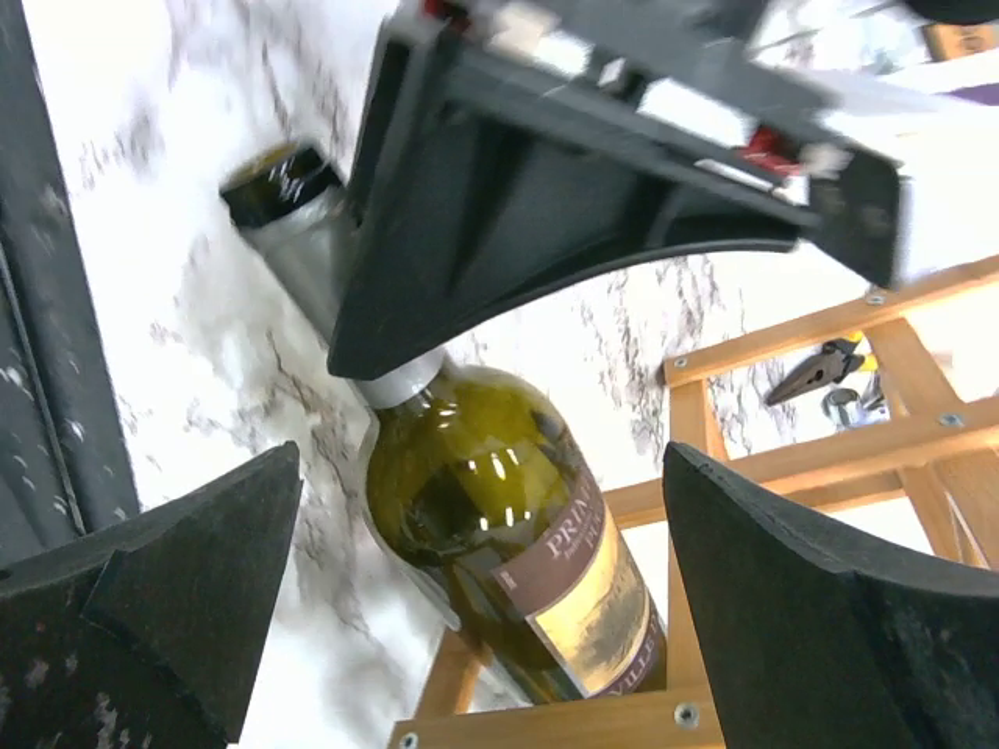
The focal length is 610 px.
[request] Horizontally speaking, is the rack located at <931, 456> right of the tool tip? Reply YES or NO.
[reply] YES
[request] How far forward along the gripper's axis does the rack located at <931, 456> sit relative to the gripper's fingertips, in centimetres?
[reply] I'd say 4.0 centimetres.
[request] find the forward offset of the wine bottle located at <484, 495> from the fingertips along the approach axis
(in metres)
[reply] Something like 0.011 metres.
